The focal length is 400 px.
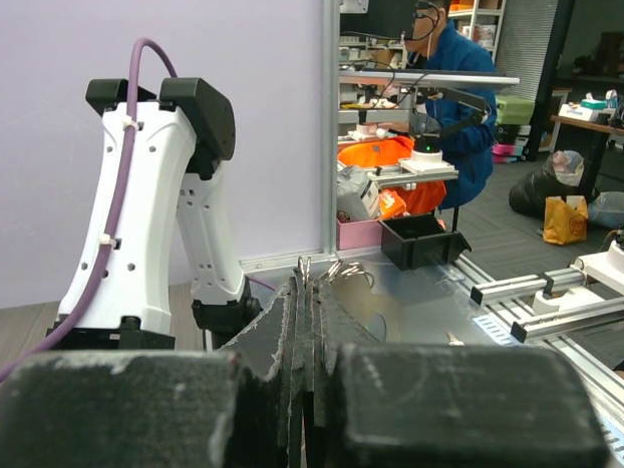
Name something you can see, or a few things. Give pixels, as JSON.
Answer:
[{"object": "keyring", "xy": [351, 270]}]

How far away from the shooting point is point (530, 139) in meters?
4.320

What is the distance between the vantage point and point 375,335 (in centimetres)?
66.6

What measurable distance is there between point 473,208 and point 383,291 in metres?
2.919

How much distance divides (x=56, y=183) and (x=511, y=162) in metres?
4.929

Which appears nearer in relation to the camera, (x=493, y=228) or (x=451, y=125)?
(x=451, y=125)

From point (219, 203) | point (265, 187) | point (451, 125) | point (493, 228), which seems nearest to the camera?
point (219, 203)

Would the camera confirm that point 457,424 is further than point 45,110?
No

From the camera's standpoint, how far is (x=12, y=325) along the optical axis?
0.705 metres

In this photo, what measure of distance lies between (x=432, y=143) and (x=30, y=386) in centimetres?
150.5

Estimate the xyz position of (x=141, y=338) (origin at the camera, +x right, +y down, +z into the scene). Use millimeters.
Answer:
(-112, 69, 258)

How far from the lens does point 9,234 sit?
0.731 metres

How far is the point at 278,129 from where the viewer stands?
791 mm

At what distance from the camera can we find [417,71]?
0.861m

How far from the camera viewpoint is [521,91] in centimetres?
436.1

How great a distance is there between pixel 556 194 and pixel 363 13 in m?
2.728

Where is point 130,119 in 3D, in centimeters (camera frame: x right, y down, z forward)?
(-14.1, -8.9, 30.6)

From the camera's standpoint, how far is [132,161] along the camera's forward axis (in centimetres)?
30.2
